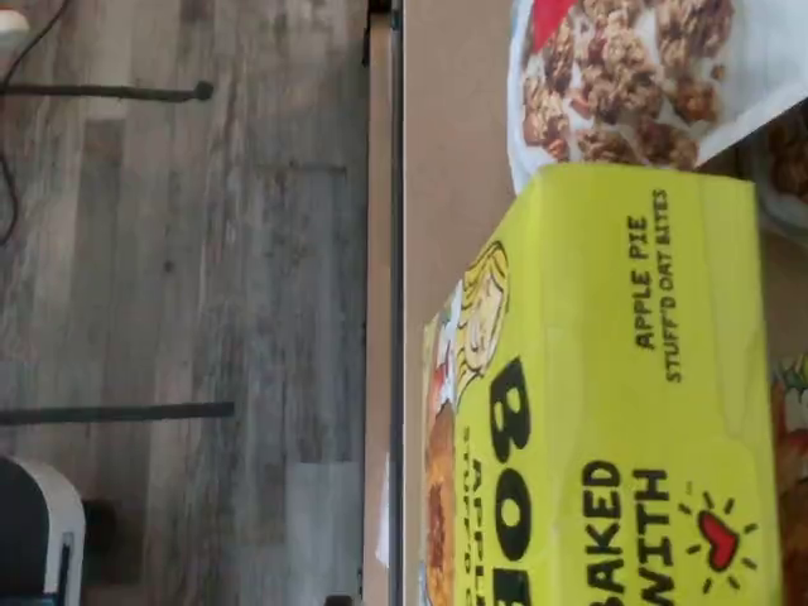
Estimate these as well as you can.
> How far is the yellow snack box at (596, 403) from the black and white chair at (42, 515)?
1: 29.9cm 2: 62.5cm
2: 62.5cm
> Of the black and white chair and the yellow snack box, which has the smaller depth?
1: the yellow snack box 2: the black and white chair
1: the yellow snack box
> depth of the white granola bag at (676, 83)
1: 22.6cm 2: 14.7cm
1: 22.6cm
